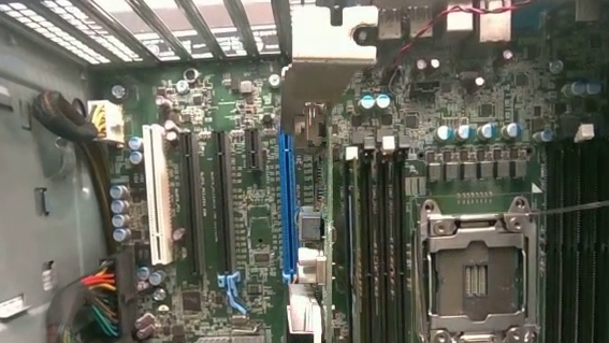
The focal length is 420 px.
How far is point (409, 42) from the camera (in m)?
0.249
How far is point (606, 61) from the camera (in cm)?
25.2
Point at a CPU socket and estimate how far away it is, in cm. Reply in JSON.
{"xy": [477, 266], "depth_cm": 26.4}
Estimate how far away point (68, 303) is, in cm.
21.5
